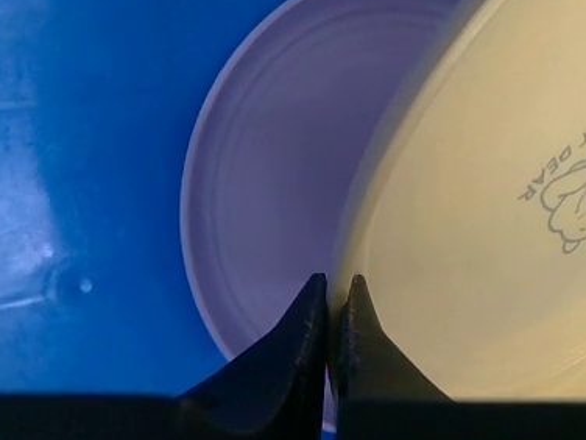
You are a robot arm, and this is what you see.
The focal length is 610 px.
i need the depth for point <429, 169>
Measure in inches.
Roughly 5.3 in from the viewpoint.
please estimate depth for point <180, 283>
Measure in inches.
10.0 in.
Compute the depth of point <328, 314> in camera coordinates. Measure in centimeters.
Looks like 11.8 cm.
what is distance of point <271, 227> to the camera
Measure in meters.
About 0.251 m from the camera.
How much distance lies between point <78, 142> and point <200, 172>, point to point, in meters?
It comes to 0.048 m.
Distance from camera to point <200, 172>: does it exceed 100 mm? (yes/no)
yes
